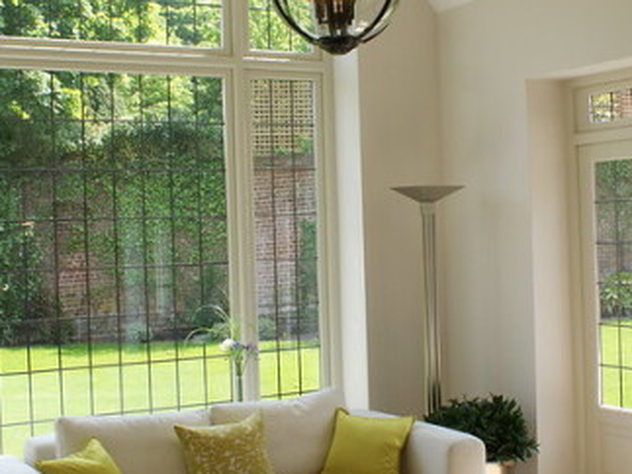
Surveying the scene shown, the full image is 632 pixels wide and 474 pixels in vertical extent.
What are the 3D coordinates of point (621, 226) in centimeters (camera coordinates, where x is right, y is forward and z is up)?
(160, 552, 6)

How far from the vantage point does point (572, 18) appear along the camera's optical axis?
5.29 meters

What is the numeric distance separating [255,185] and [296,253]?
1.55ft

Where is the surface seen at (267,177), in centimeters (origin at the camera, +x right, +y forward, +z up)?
(-28, 583, 34)

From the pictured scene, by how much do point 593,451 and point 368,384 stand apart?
127 cm

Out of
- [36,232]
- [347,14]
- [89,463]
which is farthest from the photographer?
[36,232]

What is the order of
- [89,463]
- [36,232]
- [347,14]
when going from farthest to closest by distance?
[36,232] → [89,463] → [347,14]

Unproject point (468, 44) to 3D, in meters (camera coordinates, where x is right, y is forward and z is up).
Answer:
(0.87, 5.92, 1.10)

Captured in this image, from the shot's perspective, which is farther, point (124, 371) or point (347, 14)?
point (124, 371)

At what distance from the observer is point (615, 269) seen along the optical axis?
219 inches

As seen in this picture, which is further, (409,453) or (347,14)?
(409,453)

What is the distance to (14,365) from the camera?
5.12 m

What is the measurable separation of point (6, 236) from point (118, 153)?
74 centimetres

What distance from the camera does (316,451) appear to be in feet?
16.3

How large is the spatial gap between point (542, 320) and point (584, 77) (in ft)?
4.33

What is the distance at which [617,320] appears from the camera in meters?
5.55

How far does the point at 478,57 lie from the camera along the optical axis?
5.86m

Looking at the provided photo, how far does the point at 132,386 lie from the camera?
17.9ft

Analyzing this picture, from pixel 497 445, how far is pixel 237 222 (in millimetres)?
1817

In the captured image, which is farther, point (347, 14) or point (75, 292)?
point (75, 292)

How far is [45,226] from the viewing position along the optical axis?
17.1ft

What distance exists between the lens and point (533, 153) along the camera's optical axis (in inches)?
220

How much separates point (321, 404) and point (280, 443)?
1.09 ft
